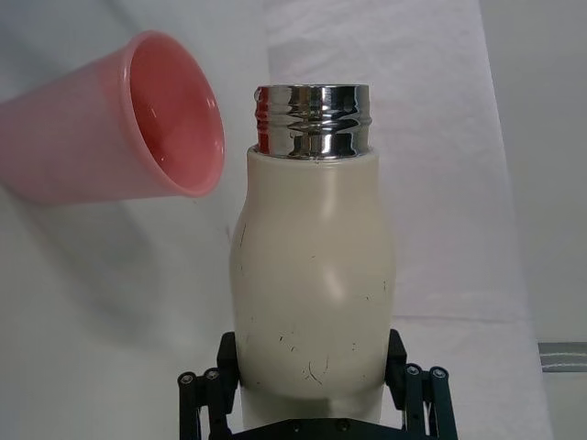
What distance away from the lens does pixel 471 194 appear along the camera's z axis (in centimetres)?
48.1

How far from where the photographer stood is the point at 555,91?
0.646 meters

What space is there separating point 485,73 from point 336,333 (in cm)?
50.1

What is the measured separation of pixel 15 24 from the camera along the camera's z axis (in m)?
0.168

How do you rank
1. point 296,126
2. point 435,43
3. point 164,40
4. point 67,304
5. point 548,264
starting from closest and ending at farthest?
1. point 296,126
2. point 164,40
3. point 67,304
4. point 435,43
5. point 548,264

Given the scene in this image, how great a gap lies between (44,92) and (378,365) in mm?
165

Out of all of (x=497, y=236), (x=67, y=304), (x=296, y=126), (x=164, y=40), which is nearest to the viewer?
(x=296, y=126)

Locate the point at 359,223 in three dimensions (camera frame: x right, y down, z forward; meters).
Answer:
(0.021, -0.001, 0.122)

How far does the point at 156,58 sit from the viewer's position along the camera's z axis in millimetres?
144

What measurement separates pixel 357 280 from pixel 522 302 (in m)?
0.432

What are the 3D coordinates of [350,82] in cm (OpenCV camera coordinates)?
(8.1, -21.4, 53.8)

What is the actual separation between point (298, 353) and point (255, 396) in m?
0.034

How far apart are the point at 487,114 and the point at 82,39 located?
0.475 m

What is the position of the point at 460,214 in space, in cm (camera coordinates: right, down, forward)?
(22.0, -1.5, 48.2)

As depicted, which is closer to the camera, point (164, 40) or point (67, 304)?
point (164, 40)

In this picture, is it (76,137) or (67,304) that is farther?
(67,304)

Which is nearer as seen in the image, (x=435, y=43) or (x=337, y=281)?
(x=337, y=281)

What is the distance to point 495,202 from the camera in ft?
1.551

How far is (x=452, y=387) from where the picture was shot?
46.9 centimetres

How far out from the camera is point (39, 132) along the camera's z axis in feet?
0.429

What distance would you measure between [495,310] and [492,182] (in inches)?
6.56

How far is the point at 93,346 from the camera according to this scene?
18.5 cm

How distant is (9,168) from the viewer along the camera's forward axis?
144 millimetres
